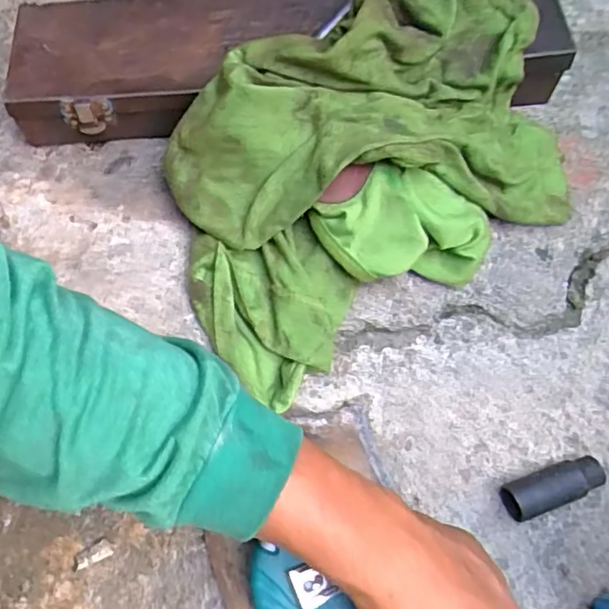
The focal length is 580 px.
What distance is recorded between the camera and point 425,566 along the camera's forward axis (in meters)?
0.283

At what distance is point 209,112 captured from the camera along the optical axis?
0.399 m

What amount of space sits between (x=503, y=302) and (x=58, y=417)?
0.320 metres

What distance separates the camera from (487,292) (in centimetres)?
43.5

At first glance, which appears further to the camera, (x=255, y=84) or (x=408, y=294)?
(x=408, y=294)

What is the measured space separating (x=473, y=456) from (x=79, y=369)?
287 millimetres

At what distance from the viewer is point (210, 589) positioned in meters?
0.378

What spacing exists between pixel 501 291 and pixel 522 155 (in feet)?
0.354

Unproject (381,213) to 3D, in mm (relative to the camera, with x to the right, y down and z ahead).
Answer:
(50, -59, 384)

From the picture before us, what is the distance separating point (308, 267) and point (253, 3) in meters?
0.225

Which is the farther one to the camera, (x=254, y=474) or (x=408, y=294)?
(x=408, y=294)

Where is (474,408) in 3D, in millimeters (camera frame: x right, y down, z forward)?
(123, 76, 433)

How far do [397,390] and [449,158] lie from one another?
16.8cm

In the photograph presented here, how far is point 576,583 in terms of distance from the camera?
394 millimetres

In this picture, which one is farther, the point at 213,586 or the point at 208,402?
the point at 213,586

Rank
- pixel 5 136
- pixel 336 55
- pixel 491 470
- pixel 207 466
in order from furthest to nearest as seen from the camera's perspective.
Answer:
pixel 5 136, pixel 491 470, pixel 336 55, pixel 207 466

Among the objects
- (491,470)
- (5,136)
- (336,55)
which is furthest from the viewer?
(5,136)

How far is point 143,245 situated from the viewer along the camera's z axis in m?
0.429

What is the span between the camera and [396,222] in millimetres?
383

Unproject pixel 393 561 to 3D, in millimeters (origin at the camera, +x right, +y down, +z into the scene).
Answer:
(42, 122, 278)

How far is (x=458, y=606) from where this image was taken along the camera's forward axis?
0.284 m

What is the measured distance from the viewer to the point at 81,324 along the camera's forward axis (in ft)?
0.863

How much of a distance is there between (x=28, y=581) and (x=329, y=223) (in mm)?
313
